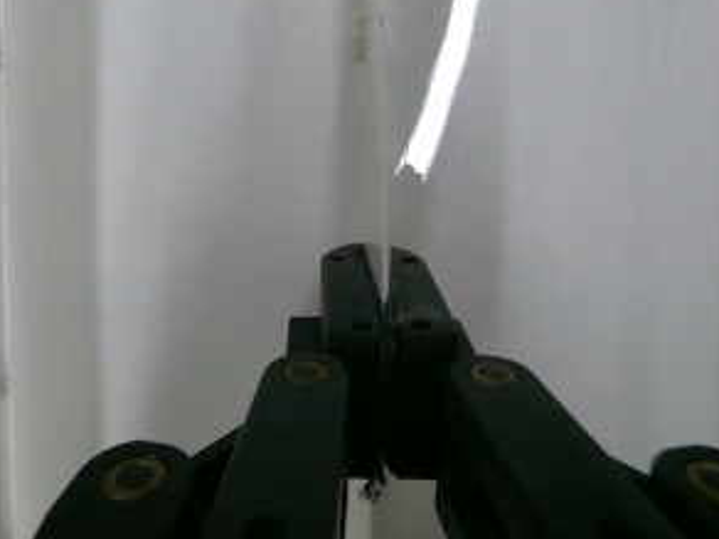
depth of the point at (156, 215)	17 cm
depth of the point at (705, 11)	15 cm
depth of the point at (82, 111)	16 cm
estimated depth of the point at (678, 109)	16 cm
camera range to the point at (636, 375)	17 cm
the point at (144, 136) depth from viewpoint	16 cm
